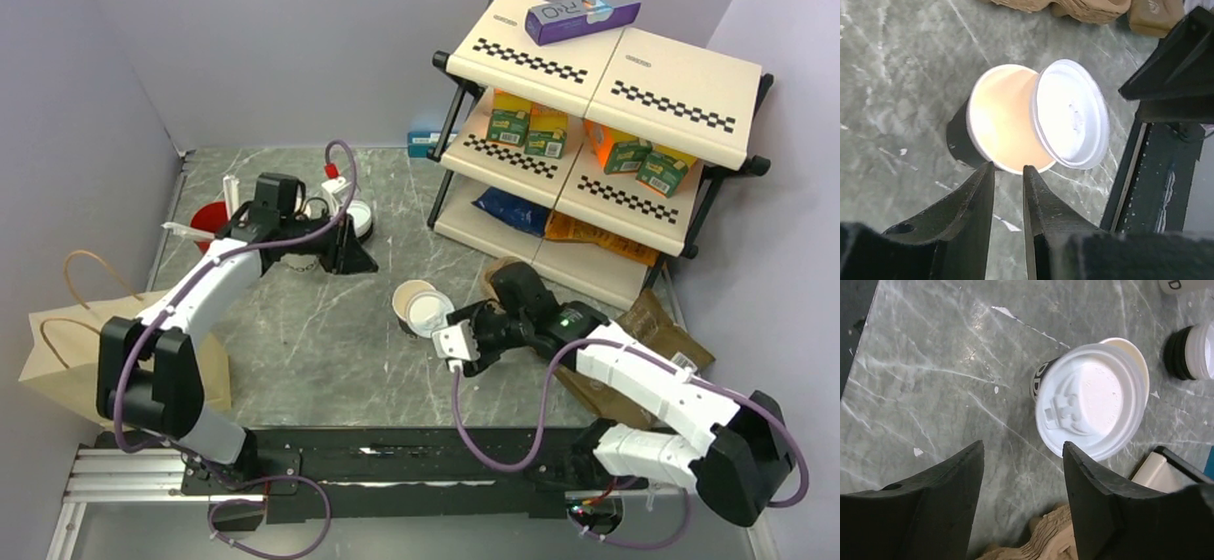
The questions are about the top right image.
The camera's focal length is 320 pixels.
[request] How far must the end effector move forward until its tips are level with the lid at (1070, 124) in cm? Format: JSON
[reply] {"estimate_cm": 9.5}
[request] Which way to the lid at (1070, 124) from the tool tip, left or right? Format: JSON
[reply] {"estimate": "right"}
